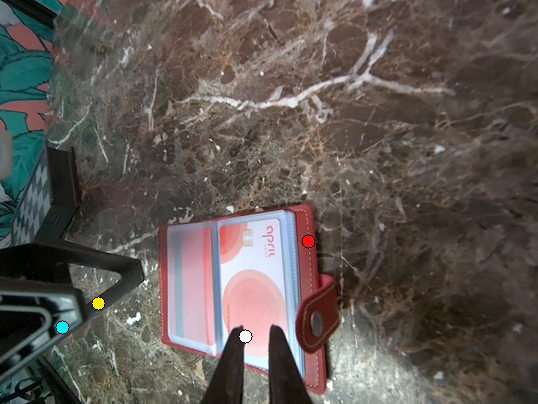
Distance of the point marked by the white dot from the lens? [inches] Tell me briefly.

Its depth is about 6.2in.

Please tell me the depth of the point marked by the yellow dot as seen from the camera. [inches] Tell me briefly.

The camera is 5.7in from the point marked by the yellow dot.

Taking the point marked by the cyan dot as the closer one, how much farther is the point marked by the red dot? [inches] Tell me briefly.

Roughly 2.0in farther from the camera.

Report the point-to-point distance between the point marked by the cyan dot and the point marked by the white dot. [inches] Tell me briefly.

The distance is about 4.1in.

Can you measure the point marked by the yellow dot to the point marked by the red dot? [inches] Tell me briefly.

~5.8in

